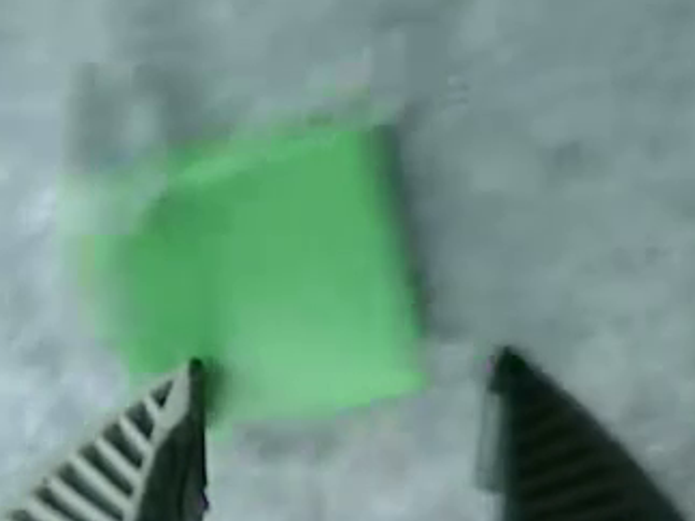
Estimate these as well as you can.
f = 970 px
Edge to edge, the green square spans 0.040m.
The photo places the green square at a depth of 0.118m.
